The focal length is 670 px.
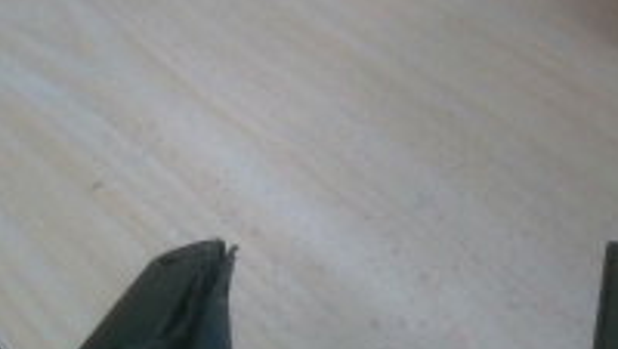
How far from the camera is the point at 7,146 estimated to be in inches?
6.94

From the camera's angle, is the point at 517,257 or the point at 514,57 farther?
the point at 514,57

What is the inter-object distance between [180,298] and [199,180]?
0.087 metres

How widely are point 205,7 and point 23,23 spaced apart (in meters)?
0.052

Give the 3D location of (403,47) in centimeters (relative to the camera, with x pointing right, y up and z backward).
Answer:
(2.5, 3.3, -18.0)

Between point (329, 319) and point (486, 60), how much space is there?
0.081 metres

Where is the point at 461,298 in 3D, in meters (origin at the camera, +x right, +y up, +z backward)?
(0.033, -0.027, -0.141)

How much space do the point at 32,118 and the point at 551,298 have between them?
136 mm

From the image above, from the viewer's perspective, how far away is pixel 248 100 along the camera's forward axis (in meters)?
0.176

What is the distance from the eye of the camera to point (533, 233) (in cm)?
14.7

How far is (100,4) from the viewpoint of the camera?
0.201m

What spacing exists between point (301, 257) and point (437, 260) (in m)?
0.030

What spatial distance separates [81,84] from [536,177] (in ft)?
0.392

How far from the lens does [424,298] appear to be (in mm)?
142

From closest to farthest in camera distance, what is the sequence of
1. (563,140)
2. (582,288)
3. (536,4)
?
(582,288), (563,140), (536,4)

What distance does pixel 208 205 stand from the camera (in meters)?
0.160

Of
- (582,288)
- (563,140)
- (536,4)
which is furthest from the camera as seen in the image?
(536,4)

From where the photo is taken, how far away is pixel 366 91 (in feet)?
0.570

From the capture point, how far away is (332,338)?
0.457ft

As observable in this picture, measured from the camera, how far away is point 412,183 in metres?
0.157

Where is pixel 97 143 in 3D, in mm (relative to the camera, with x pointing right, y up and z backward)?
(-53, 7, -174)
